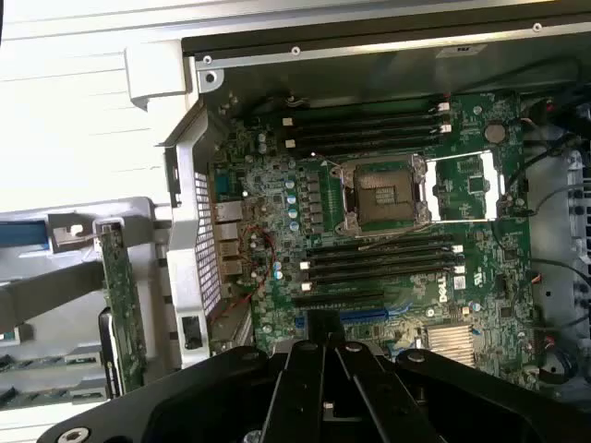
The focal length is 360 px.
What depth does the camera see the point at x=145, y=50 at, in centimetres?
Looks like 20.1 centimetres.
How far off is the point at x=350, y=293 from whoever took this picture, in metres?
Looks like 0.361 metres.
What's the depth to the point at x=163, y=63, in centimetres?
20.1 centimetres or so.
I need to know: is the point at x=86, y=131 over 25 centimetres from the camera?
Yes
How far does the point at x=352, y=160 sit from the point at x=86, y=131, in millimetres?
The distance is about 275 millimetres.
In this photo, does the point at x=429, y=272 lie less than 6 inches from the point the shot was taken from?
No
